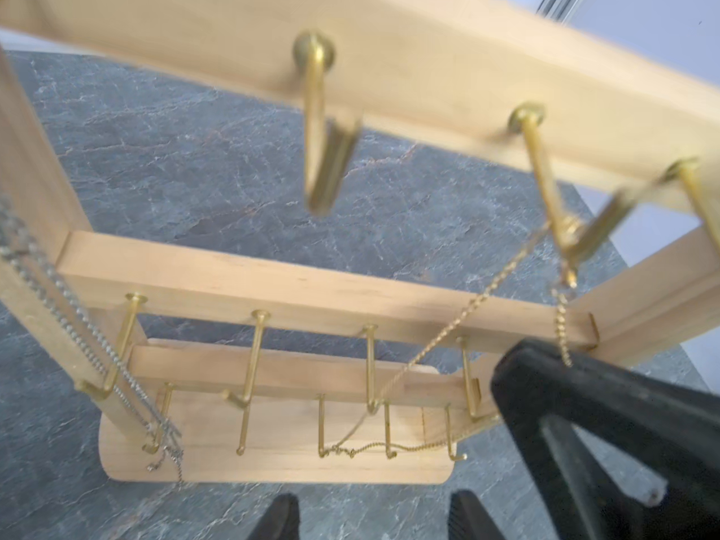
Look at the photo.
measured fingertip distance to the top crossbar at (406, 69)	3.7 in
